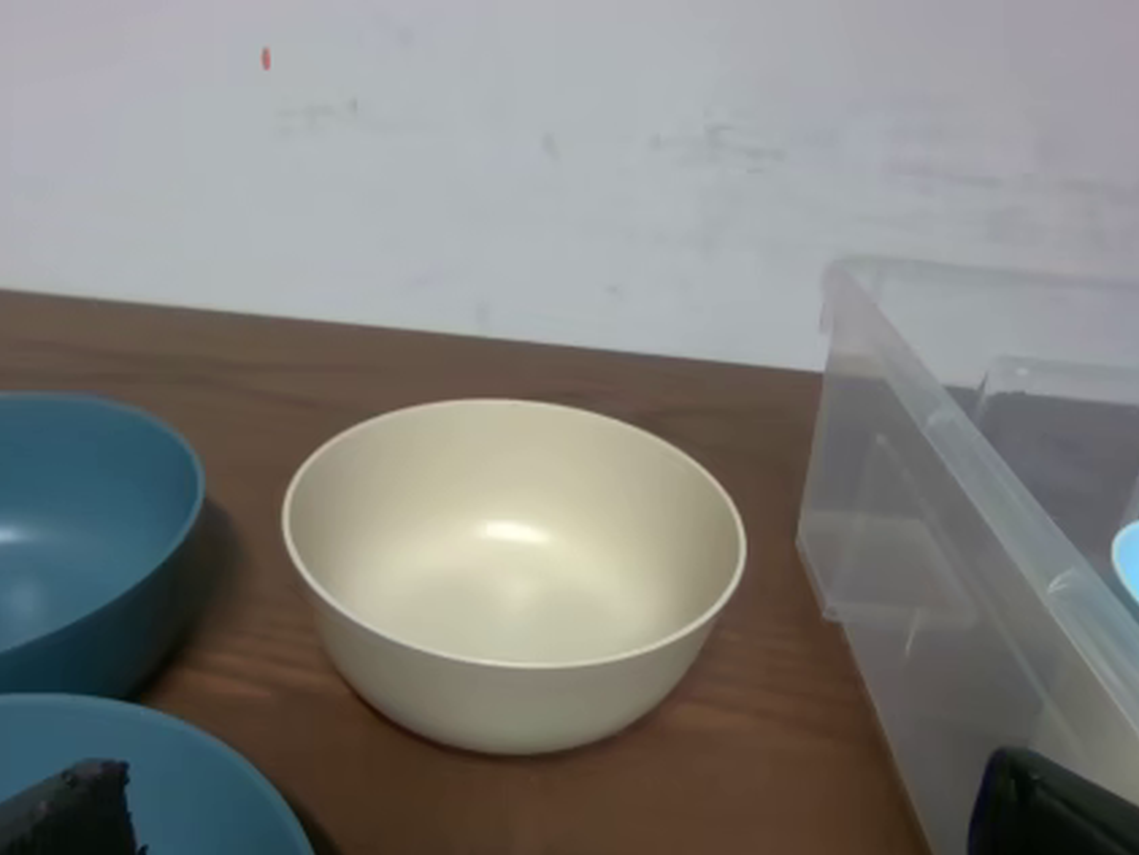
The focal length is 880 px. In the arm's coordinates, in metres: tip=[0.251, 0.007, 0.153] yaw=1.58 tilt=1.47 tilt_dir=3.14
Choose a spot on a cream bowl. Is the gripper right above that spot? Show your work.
Cream bowl: at (515, 542)
Spot straight below the gripper: below the picture
Error right in the picture ≈ 0.006 m
Error up in the picture ≈ 0.263 m
Picture right, in the arm's axes = (cos(yaw), sin(yaw)) = (cos(1.58), sin(1.58)) = (-0.009, 1.000)
Picture up, in the arm's axes = (-sin(yaw), cos(yaw)) = (-1.000, -0.009)
Move = error right × picture right + error up × picture up = 0.006 × (-0.009, 1.000) + 0.263 × (-1.000, -0.009) = (-0.263, 0.004) m
New position = tip + move = (0.251, 0.007) + (-0.263, 0.004) = (-0.012, 0.011) m
Length of the move = √((-0.263)² + 0.004²) = 0.263 m
Lined up (within 0.02 m)? 0.263 ≥ 0.02, so no
